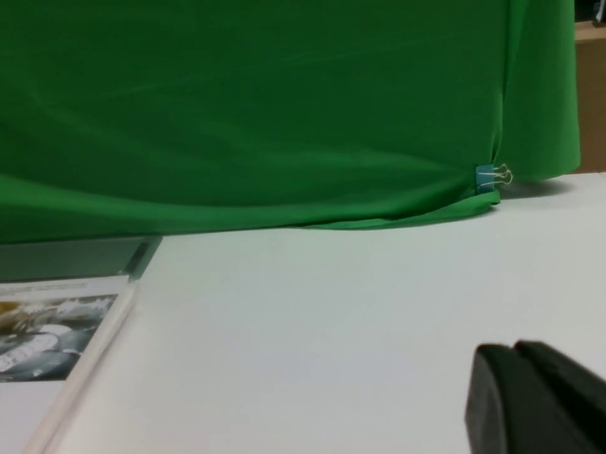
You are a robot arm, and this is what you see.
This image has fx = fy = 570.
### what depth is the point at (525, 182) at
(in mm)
approx. 686 millimetres

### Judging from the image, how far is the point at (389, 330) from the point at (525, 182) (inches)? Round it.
approx. 14 inches

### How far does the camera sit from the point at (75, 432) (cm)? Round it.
approx. 36 centimetres

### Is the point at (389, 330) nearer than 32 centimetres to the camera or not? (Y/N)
N

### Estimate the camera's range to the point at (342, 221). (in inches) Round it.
approx. 25 inches

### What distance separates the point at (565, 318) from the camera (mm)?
approx. 433 millimetres

